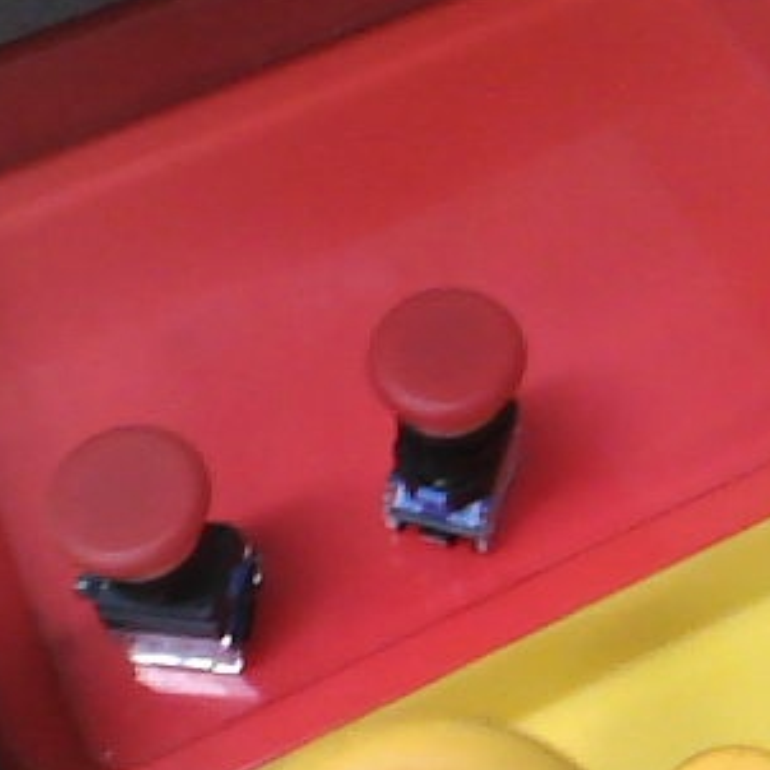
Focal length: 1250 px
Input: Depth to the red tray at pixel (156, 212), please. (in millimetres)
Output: The red tray at pixel (156, 212) sits 417 millimetres from the camera.
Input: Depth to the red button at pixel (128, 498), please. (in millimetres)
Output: The red button at pixel (128, 498) sits 287 millimetres from the camera.
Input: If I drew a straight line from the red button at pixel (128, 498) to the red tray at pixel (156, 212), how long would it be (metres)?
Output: Measured in 3D, the distance from the red button at pixel (128, 498) to the red tray at pixel (156, 212) is 0.166 metres.
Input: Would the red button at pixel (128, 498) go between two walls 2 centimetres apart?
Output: no
